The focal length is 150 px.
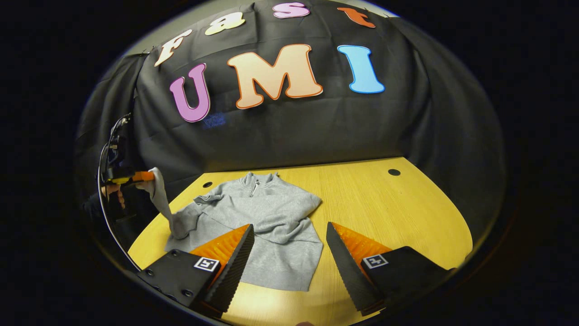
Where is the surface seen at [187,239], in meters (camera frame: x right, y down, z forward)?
(-0.314, 0.252, 0.306)

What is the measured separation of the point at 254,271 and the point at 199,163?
719 mm

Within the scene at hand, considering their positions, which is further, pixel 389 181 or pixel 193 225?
pixel 389 181

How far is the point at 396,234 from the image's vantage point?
24.8 cm

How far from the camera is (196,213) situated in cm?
40.4

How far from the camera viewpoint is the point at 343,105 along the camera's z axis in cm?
54.1

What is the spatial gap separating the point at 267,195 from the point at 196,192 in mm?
415

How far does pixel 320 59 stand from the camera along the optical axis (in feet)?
1.494

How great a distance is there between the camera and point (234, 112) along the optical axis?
1.888 feet

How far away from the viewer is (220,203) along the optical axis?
431 millimetres

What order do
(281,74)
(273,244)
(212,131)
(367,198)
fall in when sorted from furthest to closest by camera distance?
(212,131) → (281,74) → (367,198) → (273,244)

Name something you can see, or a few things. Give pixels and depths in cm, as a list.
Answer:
- grey zip-neck sweatshirt (267, 226): 31.7 cm
- wooden table (384, 208): 34.2 cm

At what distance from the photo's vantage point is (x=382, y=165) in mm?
570

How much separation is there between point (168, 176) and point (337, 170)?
3.156ft

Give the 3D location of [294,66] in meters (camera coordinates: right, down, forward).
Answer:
(0.018, -0.479, 0.473)

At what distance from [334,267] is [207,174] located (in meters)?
0.820

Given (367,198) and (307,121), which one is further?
(307,121)

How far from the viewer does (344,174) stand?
1.850 feet
